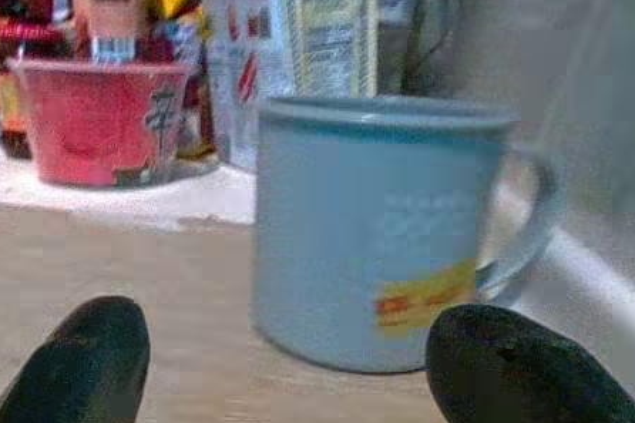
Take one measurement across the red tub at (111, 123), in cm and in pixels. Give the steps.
True size ≈ 10.4 cm
Endpoints: (29, 120), (178, 127)
Size in the image = √((178 − 29)² + (127 − 120)²) = 149 px
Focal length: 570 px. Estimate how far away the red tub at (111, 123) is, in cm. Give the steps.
Distance from the camera = focal length × true size / size in the image = 570 × 10.4 / 149 = 39.8 cm
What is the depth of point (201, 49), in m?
0.502
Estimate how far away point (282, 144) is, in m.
0.169
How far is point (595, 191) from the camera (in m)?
0.202
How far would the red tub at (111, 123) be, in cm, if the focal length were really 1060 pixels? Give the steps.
Distance from the camera = focal length × true size / size in the image = 1060 × 10.4 / 149 = 74.0 cm
